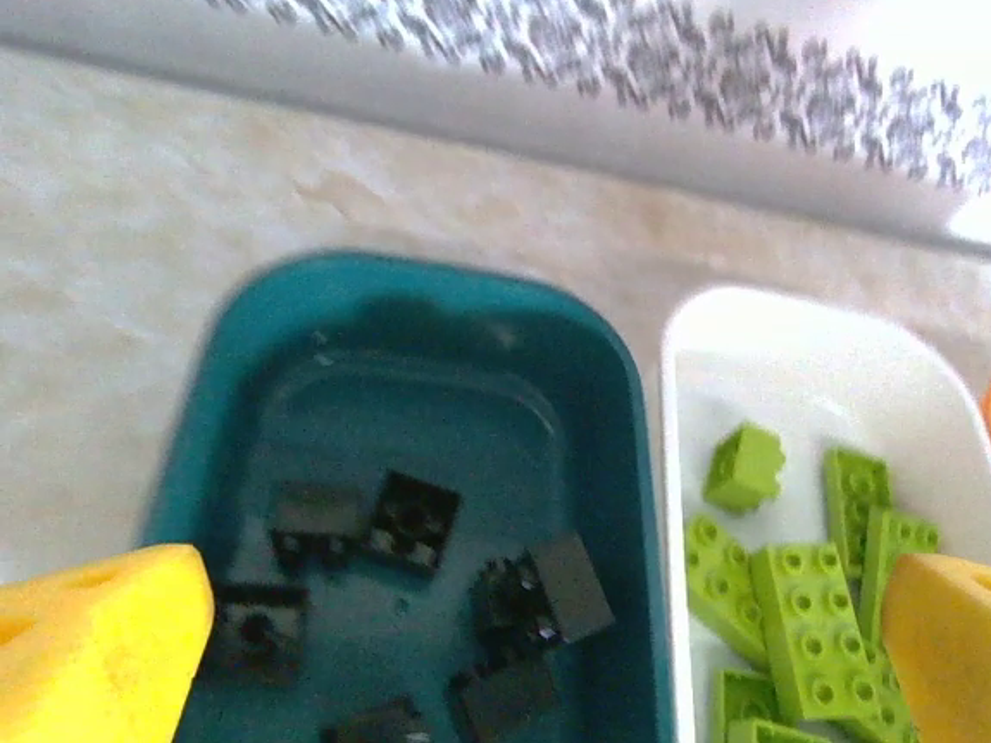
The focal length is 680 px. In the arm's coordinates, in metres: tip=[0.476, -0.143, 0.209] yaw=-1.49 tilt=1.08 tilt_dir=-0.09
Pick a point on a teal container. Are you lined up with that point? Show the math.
Teal container: pixel (433, 288)
Spot straight below the gripper: (393, 709)
Error right in the image ≈ -0.008 m (measured in the arm's xy plane; from this camera angle, the point appears right of the landing spot)
Error up in the image ≈ 0.152 m
Image right, in the arm's axes = (cos(yaw), sin(yaw)) = (cos(-1.49), sin(-1.49)) = (0.081, -0.997)
Image up, in the arm's axes = (-sin(yaw), cos(yaw)) = (0.997, 0.081)
Move = error right × image right + error up × image up = -0.008 × (0.081, -0.997) + 0.152 × (0.997, 0.081) = (0.151, 0.020) m
Target = tip + move = (0.476, -0.143) + (0.151, 0.020) = (0.627, -0.123) m
Length of the move = √(0.151² + 0.020²) = 0.152 m
Lined up (within 0.02 m)? 0.152 ≥ 0.02, so no
